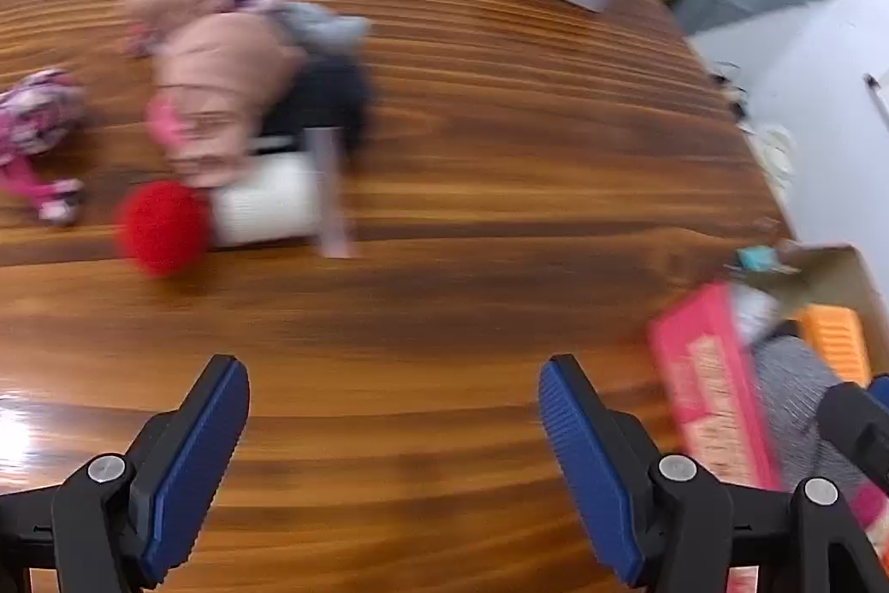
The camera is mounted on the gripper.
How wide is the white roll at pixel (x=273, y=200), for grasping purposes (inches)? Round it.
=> approximately 2 inches
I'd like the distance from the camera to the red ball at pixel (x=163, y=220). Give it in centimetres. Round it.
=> approximately 20 centimetres
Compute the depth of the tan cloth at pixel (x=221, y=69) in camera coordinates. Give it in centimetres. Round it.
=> approximately 21 centimetres
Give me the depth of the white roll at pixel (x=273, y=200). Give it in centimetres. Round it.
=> approximately 22 centimetres
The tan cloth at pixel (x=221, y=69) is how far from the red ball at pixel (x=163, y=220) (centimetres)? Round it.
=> approximately 7 centimetres
